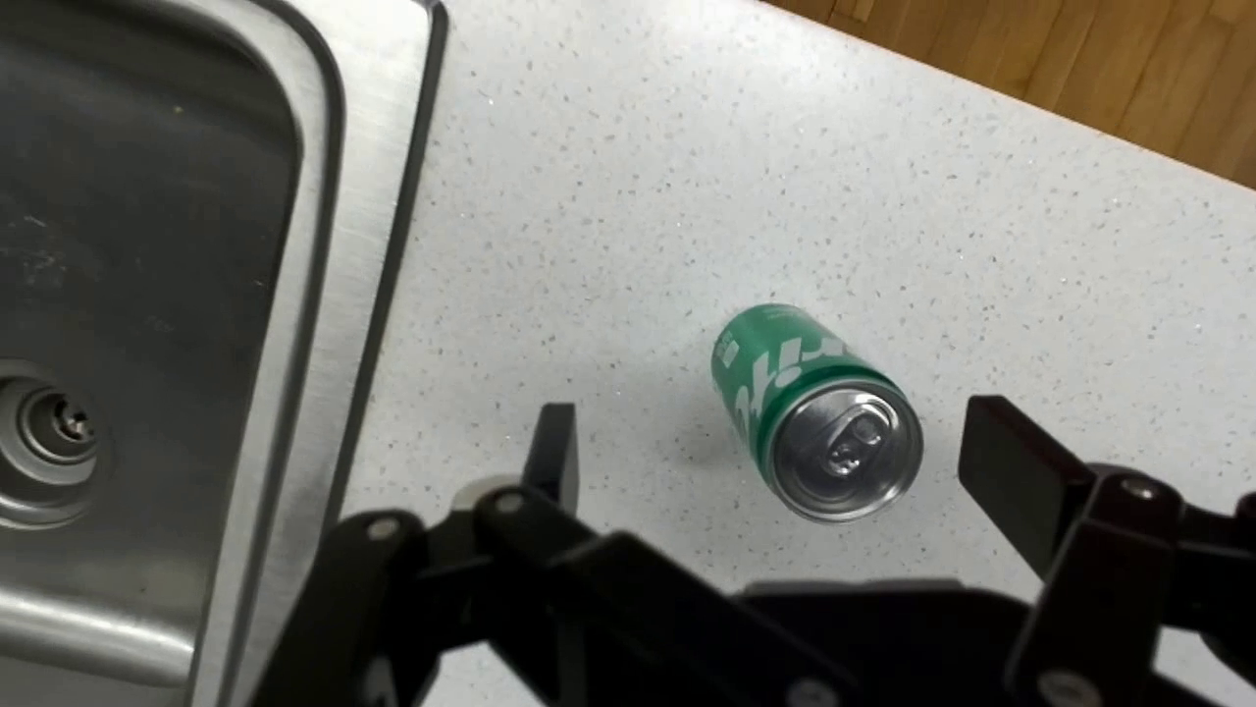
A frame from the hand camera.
- How wide does the can measure, in centimetres? Answer in JSON.
- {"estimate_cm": 5.1}
- From the camera, how far is the can, in centimetres? Answer in JSON.
- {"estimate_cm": 24.3}
